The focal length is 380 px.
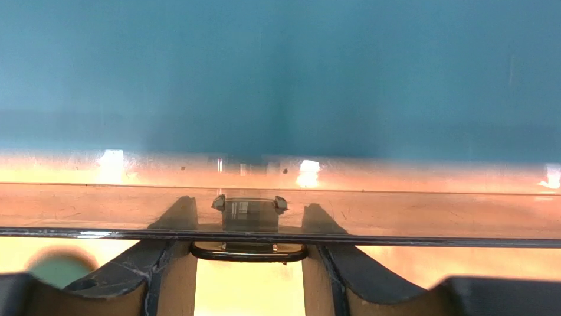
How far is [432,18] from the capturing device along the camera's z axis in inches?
5.07

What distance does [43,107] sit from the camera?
0.12 m

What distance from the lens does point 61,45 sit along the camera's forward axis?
12.2 centimetres

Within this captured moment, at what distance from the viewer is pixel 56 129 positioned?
12.5 cm

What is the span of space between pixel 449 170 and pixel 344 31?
60 millimetres

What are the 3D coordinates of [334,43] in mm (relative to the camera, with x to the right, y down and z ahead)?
(17, -37, 128)

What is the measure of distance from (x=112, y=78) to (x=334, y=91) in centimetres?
7.4

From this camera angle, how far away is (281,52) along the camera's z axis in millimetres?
127

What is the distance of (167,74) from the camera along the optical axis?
0.12 m

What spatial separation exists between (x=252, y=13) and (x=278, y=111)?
0.03 m

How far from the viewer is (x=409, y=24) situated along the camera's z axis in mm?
129

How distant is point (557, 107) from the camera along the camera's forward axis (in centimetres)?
13.5

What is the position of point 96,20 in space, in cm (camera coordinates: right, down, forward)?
(-6.0, -4.5, 12.1)

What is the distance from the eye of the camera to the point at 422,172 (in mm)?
136

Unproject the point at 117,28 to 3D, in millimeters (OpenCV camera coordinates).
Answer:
(-53, -42, 122)

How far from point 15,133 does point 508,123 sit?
0.17 m

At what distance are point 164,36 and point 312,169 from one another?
6.6 centimetres

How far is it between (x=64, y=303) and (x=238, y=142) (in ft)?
0.33
